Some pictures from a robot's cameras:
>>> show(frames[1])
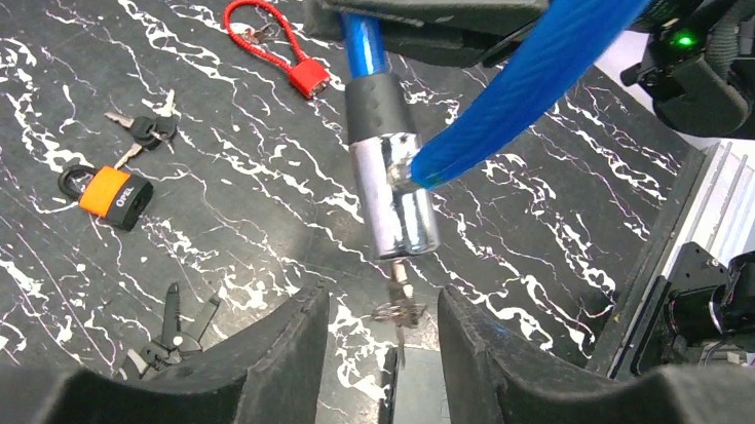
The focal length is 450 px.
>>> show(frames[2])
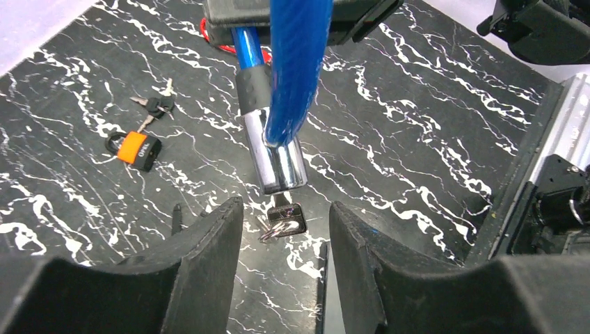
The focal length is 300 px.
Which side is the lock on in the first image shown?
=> left
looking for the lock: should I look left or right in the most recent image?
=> left
